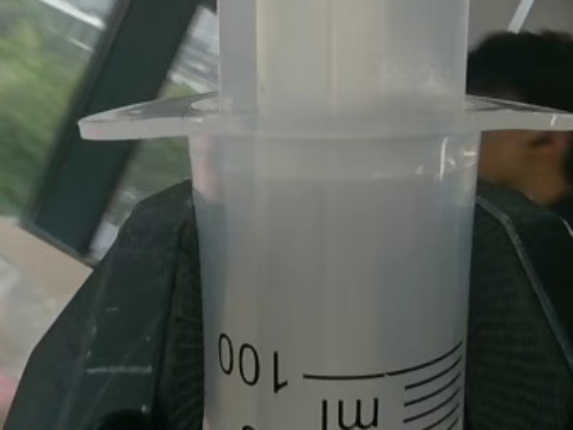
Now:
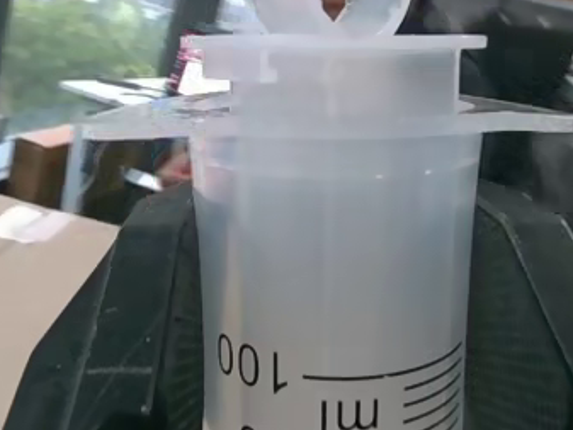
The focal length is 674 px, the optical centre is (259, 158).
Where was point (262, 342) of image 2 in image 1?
moved
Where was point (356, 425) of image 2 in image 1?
moved
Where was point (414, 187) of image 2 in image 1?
moved
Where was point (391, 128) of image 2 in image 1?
moved
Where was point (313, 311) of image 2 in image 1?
moved
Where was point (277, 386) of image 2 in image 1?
moved
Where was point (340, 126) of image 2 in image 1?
moved
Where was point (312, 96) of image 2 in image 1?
moved
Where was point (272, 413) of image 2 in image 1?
moved
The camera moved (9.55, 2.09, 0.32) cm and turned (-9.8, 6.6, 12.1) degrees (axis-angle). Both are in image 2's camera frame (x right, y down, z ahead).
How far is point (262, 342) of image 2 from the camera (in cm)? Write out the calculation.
Same point in image 1: it moved, so can't triangulate
Depth ≈ 7.8 cm
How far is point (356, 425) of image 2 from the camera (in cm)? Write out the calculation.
Same point in image 1: it moved, so can't triangulate
Depth ≈ 7.7 cm
